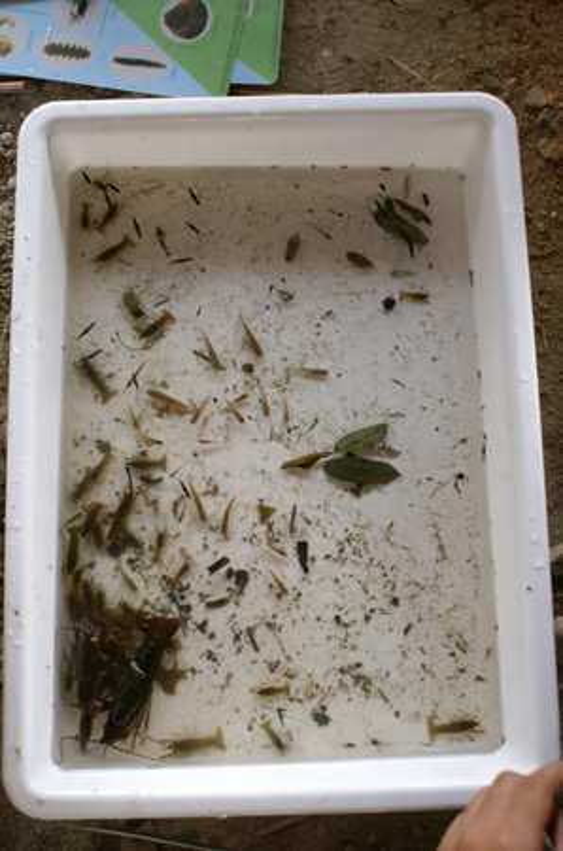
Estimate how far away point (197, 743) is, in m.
0.59
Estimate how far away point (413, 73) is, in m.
0.72
